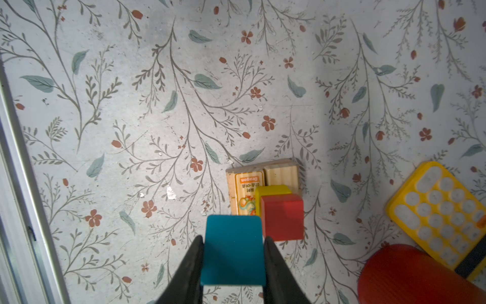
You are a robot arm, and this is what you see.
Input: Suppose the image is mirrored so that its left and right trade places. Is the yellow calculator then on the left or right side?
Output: left
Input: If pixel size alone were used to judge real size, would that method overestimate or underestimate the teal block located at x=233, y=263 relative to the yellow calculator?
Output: overestimate
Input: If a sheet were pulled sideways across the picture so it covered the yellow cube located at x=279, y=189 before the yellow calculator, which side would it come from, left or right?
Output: left
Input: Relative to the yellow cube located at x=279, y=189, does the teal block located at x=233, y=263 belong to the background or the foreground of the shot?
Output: the foreground
